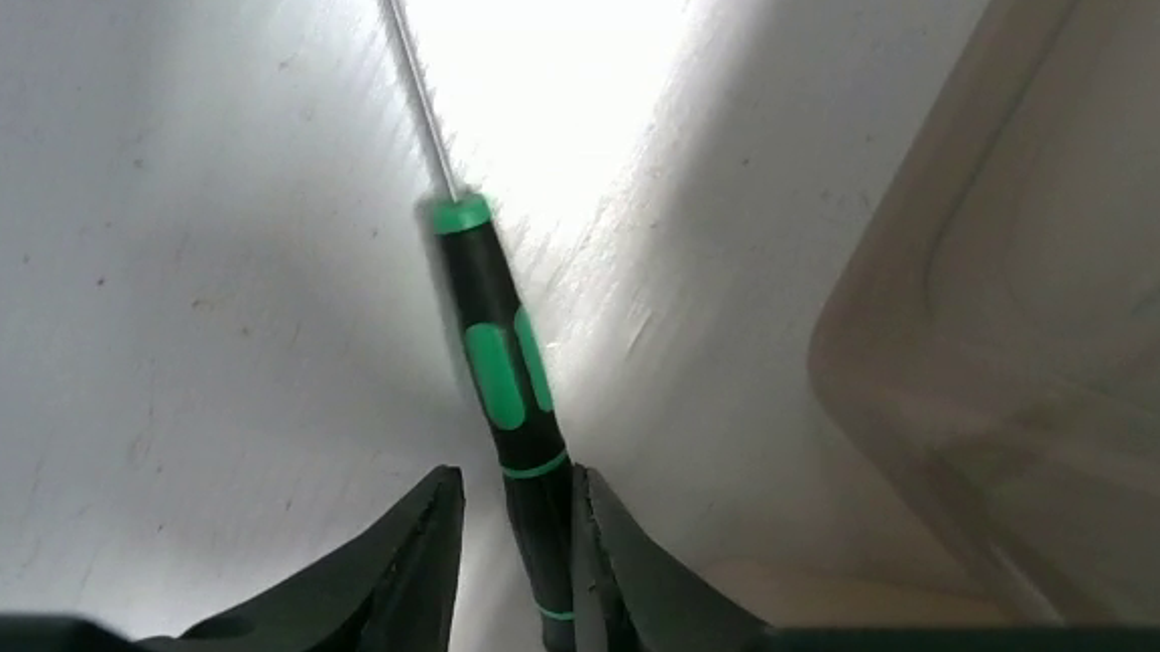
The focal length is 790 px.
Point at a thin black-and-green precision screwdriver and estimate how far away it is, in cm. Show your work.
Position in the image: (503, 376)
Edges: (451, 284), (510, 268)
Size in the image = √((510 − 451)² + (284 − 268)²) = 61 px
Real size ≈ 1.0 cm
Depth = focal length × real size / size in the image = 790 × 1.0 / 61 = 13.0 cm
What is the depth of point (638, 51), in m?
0.13
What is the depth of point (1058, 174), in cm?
15.9
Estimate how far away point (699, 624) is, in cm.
7.7
